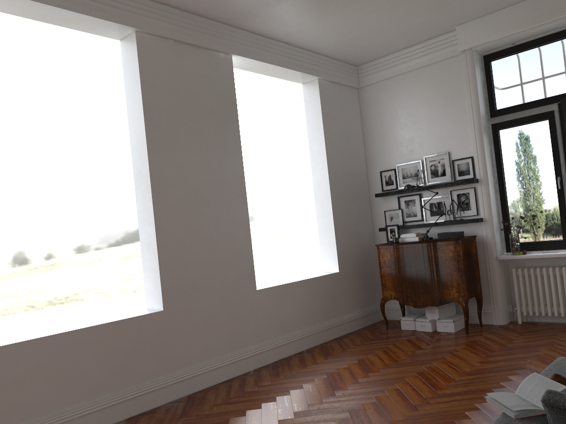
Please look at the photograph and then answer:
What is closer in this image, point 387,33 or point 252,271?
point 252,271

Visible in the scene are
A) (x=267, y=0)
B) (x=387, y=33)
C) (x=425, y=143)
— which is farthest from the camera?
(x=425, y=143)

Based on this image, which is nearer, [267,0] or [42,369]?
[42,369]

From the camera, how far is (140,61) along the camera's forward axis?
4851 mm

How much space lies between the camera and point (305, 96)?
282 inches

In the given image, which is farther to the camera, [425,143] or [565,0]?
[425,143]

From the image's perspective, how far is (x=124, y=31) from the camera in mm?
4834

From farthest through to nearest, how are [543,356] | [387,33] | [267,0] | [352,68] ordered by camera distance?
[352,68] → [387,33] → [267,0] → [543,356]

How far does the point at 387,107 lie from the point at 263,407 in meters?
4.90

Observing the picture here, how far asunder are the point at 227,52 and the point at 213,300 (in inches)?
112

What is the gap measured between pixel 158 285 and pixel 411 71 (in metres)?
4.76

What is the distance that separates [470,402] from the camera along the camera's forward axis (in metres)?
3.91

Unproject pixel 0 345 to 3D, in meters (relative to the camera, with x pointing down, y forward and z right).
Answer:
(0.94, 3.75, -2.16)

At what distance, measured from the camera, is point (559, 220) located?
6.18 m

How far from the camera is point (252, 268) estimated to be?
18.7ft

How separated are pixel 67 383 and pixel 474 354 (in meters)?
4.00

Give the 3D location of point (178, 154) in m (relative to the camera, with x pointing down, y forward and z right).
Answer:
(-0.71, 5.09, -1.08)

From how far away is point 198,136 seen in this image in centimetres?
530

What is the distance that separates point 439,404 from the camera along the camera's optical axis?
392 centimetres

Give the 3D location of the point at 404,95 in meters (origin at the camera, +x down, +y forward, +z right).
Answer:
(-1.88, 7.21, 1.78)

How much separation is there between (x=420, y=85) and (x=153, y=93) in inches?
155

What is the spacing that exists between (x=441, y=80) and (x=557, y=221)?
241cm

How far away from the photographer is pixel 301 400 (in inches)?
172
